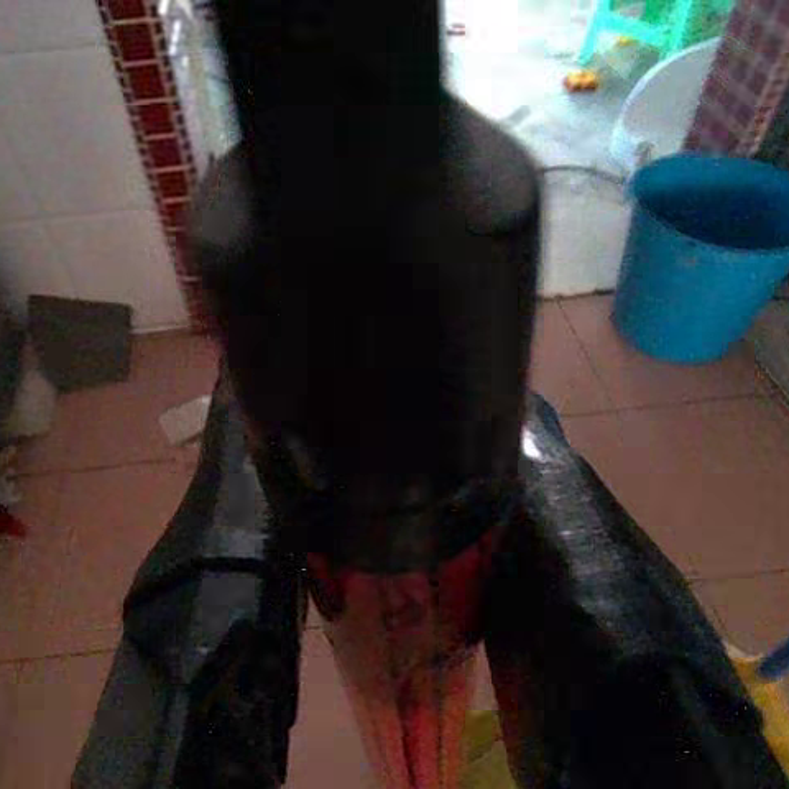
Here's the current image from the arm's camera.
A ruler laid along the blue bucket would read about 0.307 meters.
The range from the camera to the blue bucket is 0.904 meters.
